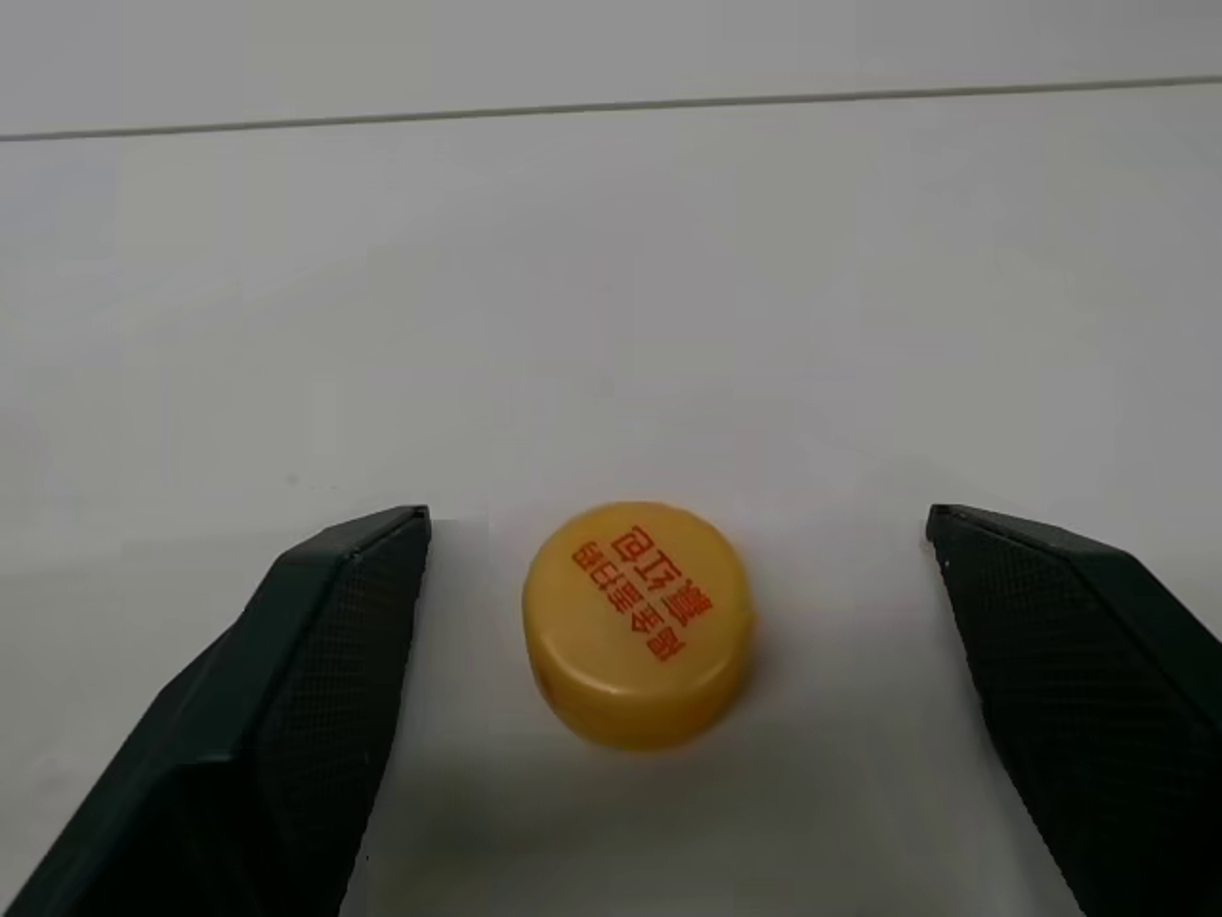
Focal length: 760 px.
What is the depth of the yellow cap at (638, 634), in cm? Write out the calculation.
Real span ≈ 2.8 cm
Edge pixels: (638, 503), (638, 747)
Span in pixels = 747 − 503 = 244 px
Depth = focal length × real span ÷ span in pixels = 760 × 2.8 ÷ 244 = 8.7 cm
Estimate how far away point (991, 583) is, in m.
0.09
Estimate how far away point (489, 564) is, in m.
0.10
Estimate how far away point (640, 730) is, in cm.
8.5
